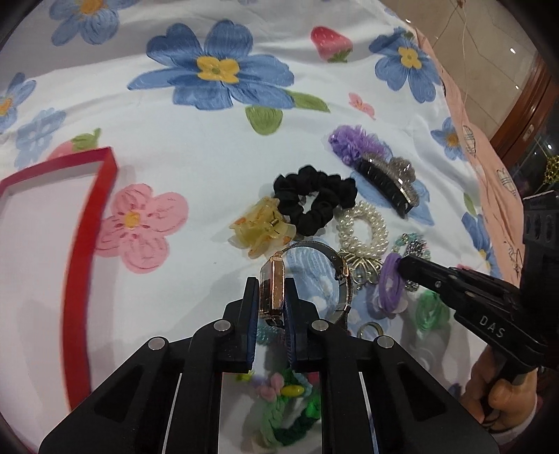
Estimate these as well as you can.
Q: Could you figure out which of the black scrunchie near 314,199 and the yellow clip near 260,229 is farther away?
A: black scrunchie
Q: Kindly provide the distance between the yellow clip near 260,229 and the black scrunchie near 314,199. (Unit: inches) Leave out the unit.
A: 2.5
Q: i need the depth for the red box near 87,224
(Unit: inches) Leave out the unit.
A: 4.4
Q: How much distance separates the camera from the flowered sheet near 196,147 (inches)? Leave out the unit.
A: 7.6
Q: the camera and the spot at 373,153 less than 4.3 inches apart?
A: no
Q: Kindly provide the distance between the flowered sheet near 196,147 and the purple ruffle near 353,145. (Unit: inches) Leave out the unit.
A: 7.3
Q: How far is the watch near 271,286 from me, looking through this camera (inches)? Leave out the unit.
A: 4.4
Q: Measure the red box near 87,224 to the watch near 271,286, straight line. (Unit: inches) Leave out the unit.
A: 5.3
